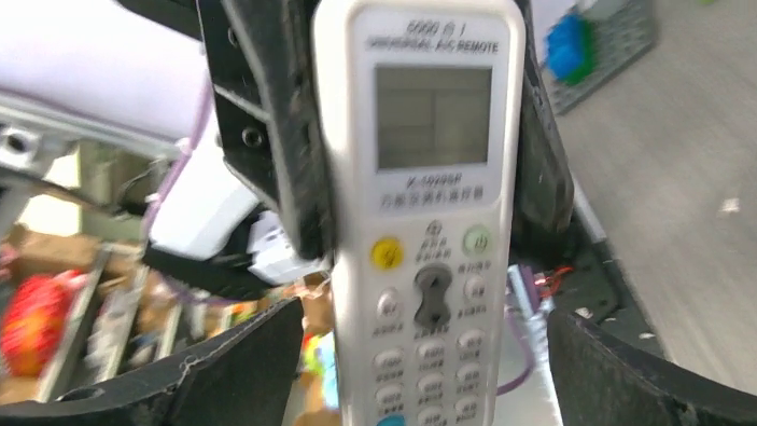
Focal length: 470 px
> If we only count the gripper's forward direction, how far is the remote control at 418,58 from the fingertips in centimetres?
0.9 centimetres
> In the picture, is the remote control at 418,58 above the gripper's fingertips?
yes
